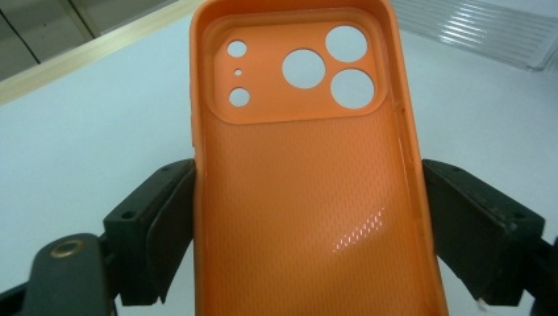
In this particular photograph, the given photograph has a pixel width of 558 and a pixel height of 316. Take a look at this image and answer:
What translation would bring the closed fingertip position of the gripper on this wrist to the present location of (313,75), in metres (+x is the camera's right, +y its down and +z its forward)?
(0.023, -0.086, 0.158)

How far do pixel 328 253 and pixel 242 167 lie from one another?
3.8cm

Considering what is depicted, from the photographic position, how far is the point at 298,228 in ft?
0.292

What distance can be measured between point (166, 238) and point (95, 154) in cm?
20.7

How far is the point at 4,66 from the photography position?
1.073 meters

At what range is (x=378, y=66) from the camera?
9.8 centimetres

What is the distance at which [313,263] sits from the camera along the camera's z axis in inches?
3.42

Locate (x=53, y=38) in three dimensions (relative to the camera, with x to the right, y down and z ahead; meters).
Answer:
(-0.918, -0.483, 1.149)

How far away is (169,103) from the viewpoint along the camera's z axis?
0.869ft

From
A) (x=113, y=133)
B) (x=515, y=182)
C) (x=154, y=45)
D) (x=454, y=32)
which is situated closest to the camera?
(x=515, y=182)

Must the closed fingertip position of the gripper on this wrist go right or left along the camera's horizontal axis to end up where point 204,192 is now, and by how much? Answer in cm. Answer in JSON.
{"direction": "left", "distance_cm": 3.3}

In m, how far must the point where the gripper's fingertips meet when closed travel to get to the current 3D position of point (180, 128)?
0.165

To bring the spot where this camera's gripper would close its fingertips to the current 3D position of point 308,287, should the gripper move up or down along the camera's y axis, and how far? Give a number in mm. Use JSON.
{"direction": "down", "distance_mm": 31}

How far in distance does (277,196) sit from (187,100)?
205 millimetres

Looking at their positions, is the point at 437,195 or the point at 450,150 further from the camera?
the point at 450,150

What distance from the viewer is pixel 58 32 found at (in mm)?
1155

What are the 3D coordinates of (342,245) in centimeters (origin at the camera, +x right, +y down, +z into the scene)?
(1.9, 2.7, 8.8)

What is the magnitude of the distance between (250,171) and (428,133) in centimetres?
17.7

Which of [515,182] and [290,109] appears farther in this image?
[515,182]

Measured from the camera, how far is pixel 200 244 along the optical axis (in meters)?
0.085

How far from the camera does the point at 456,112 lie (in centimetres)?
22.8

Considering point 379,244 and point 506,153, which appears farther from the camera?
point 506,153

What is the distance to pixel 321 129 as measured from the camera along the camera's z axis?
0.095m

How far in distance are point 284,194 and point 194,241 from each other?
0.031 meters

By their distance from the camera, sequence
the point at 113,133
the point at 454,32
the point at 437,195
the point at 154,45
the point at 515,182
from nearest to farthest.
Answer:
the point at 437,195 → the point at 515,182 → the point at 113,133 → the point at 454,32 → the point at 154,45

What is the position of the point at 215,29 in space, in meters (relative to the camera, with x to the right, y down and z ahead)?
(-0.023, -0.045, 0.100)

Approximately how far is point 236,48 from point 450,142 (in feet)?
0.596
